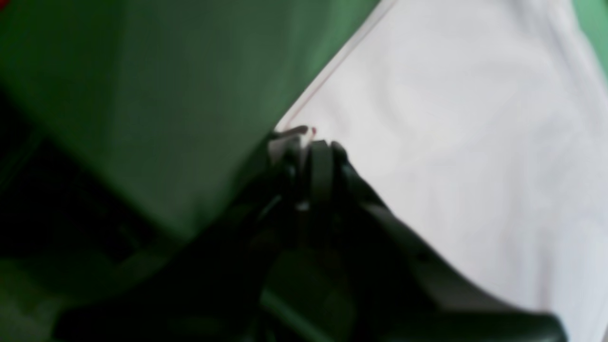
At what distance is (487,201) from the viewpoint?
0.810ft

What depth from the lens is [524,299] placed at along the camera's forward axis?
261 millimetres

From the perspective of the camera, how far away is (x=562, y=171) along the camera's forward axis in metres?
0.282

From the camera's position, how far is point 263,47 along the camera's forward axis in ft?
0.619

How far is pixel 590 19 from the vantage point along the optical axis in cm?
29.9

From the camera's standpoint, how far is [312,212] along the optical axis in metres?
0.100

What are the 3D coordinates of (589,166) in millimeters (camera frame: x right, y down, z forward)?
(327, -8, 295)

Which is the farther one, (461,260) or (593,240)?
(593,240)

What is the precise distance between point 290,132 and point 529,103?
0.258 metres

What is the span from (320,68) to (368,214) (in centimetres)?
15.7

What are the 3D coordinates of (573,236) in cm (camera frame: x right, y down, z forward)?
(29.8, 7.1, 28.5)

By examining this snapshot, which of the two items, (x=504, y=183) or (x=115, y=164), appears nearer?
(x=115, y=164)

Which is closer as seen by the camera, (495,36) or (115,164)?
(115,164)

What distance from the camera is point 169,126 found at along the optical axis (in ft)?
0.557

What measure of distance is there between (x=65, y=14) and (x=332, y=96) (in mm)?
179

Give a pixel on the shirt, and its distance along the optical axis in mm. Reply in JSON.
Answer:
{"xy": [465, 142], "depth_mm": 240}

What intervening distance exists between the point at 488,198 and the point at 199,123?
0.867 feet

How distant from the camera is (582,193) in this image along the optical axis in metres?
0.291
